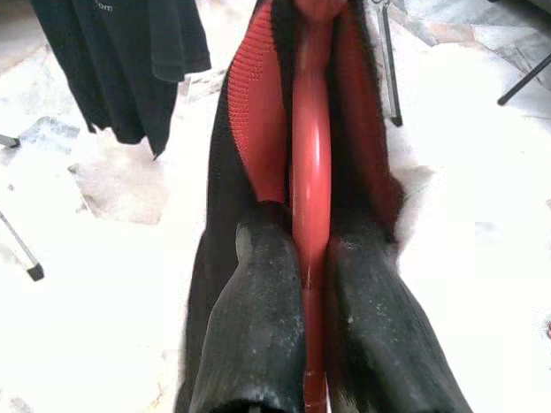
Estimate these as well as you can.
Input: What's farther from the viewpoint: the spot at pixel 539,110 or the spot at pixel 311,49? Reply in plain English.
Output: Depth comparison of the spot at pixel 539,110 and the spot at pixel 311,49: the farther is the spot at pixel 539,110.
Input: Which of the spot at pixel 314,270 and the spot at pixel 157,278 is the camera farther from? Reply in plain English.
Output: Between the spot at pixel 314,270 and the spot at pixel 157,278, the one lying at greater depth is the spot at pixel 157,278.
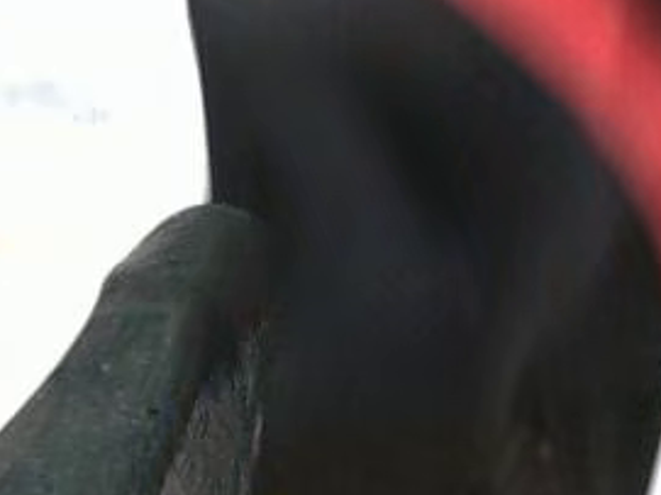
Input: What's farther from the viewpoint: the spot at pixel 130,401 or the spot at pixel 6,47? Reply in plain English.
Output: Depth comparison of the spot at pixel 130,401 and the spot at pixel 6,47: the farther is the spot at pixel 6,47.
